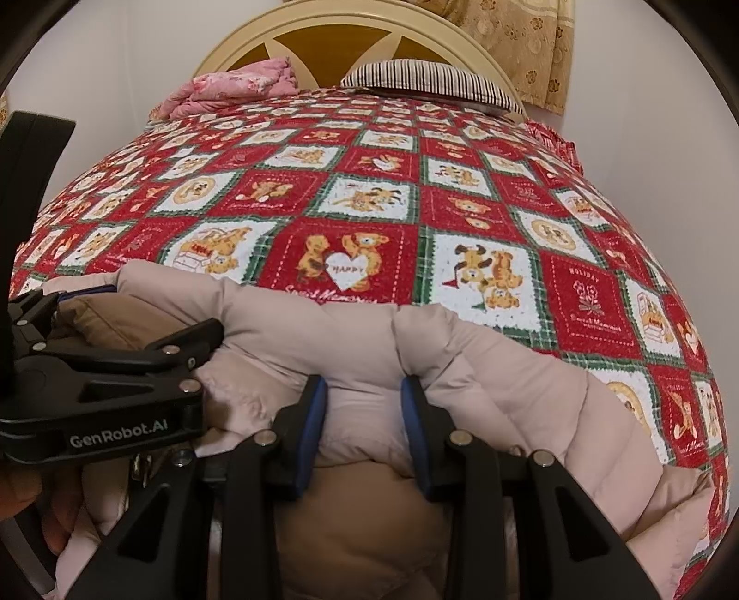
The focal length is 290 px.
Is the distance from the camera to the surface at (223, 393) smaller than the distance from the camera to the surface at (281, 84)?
Yes
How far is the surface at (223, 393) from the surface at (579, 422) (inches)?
5.7 inches
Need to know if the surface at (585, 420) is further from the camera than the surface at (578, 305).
No
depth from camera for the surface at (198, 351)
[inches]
4.2 inches
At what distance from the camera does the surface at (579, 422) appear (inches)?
3.2 inches
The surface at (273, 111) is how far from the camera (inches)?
20.4 inches
